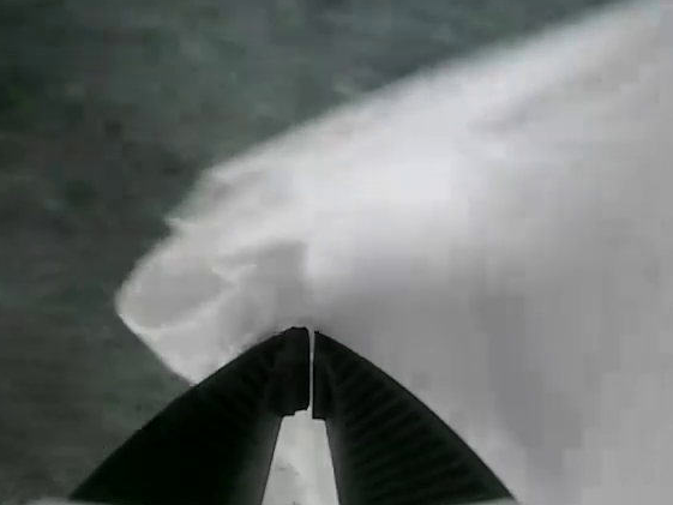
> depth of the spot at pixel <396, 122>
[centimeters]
Approx. 11.5 centimeters.
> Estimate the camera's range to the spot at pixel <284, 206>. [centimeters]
Approx. 12.7 centimeters.
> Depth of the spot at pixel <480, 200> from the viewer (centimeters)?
Approx. 12.3 centimeters.
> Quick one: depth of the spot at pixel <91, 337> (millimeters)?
Approx. 150 millimeters.
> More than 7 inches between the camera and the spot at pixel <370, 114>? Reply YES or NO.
NO.
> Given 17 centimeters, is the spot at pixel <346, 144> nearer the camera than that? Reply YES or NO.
YES.
